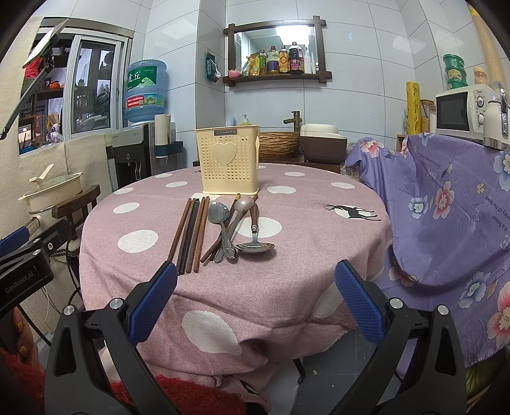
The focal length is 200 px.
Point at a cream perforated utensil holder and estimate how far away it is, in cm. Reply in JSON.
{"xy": [228, 161], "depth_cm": 42.6}
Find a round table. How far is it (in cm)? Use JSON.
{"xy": [287, 278], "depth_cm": 18.9}
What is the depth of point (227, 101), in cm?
134.0
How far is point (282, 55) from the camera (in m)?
1.03
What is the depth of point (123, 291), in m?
0.17
